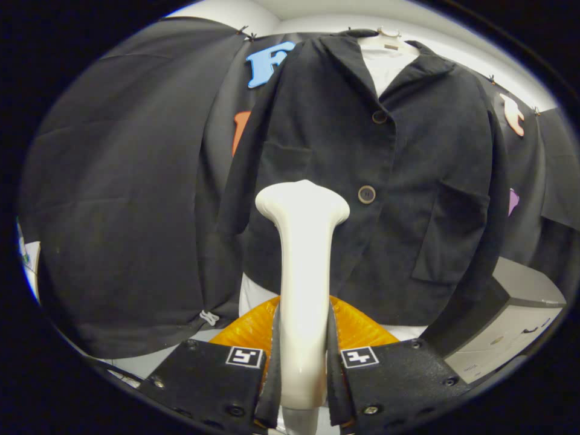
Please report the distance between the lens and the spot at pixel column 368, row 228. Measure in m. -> about 0.220 metres
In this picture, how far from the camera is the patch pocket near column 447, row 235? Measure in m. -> about 0.181 metres
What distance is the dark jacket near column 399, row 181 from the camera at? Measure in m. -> about 0.204 metres
